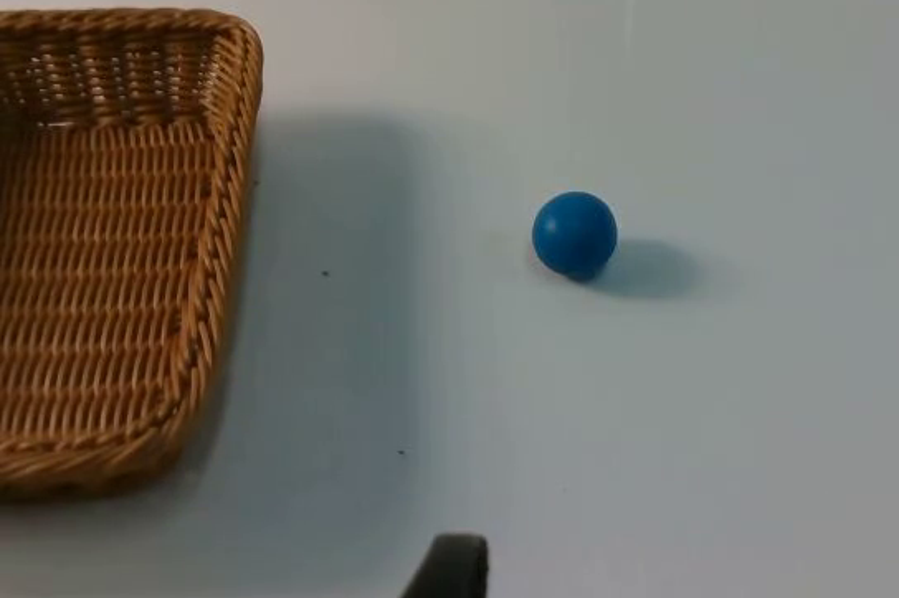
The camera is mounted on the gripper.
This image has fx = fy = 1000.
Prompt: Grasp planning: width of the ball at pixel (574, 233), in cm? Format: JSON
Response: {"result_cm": 4.4}

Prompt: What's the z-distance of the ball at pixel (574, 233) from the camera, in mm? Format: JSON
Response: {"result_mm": 501}

